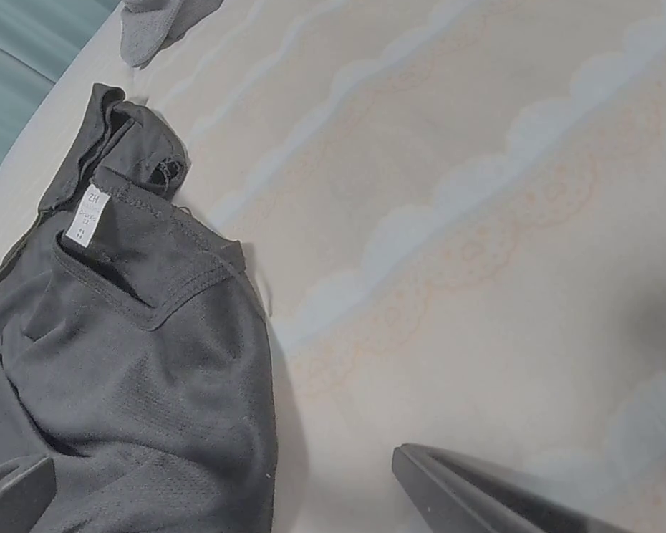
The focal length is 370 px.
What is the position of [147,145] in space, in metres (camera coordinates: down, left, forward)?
(-0.087, 0.125, 0.230)

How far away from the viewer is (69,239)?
0.550ft

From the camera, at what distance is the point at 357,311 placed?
11.7cm

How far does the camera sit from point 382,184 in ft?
0.430

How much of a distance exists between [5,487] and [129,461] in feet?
0.252

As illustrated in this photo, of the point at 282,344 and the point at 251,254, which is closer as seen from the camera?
the point at 282,344

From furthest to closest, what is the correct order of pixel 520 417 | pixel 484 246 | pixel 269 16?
pixel 269 16
pixel 484 246
pixel 520 417

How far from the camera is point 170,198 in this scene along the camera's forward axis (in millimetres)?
198

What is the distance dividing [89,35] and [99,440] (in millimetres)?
1723

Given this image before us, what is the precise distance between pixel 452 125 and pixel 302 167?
6.1cm

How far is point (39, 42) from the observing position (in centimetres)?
108.3

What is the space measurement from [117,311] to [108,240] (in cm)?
4.0

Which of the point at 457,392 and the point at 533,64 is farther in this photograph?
the point at 533,64

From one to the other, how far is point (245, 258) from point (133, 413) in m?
0.082

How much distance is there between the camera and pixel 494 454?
8.3 cm

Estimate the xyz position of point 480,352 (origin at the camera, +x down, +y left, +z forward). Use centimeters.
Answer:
(2.1, -3.8, 9.5)

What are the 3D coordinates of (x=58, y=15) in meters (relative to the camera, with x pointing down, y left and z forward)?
(-1.059, 1.026, 1.050)

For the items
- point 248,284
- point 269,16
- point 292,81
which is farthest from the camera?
point 269,16

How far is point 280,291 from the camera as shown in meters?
0.135

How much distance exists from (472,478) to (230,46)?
0.285 metres

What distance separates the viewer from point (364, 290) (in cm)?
11.9

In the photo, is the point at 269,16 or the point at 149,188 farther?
the point at 269,16

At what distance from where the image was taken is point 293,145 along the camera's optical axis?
0.163 meters
